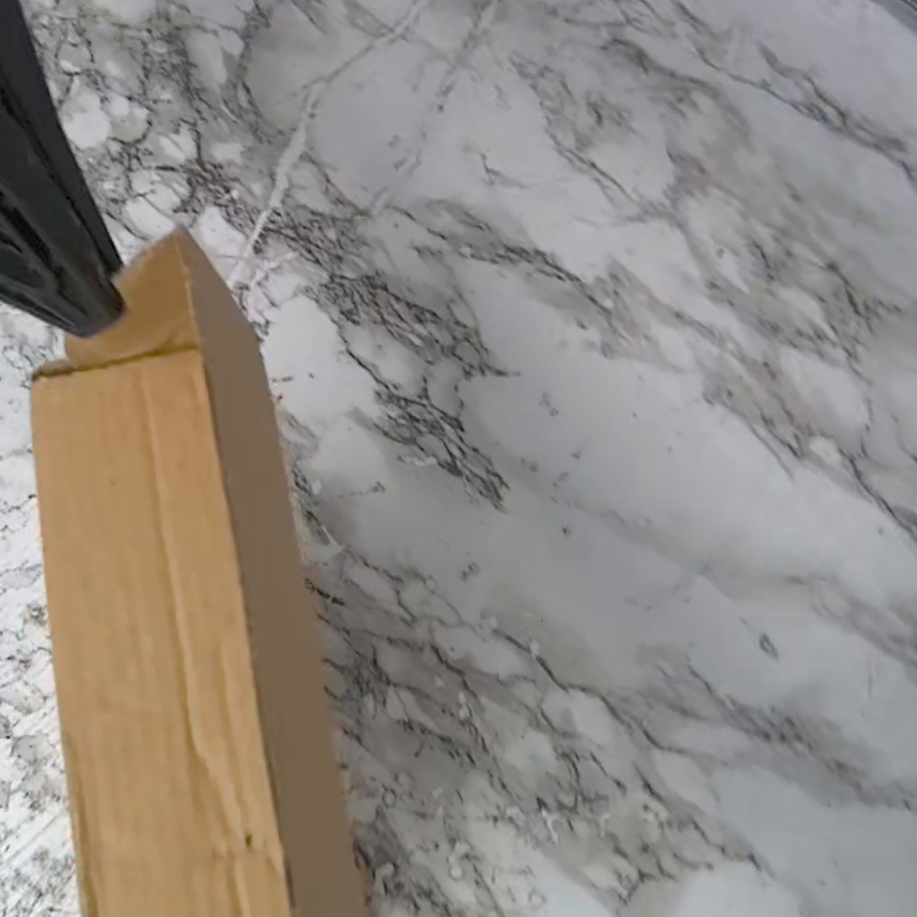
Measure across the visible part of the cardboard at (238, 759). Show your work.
Real size ≈ 5.6 cm
Edge pixels: (70, 788), (333, 744)
Apparent size = √((333 − 70)² + (788 − 744)²) = 267 px
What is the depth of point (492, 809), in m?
0.331
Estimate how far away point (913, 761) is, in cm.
33.9
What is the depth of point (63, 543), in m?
0.187
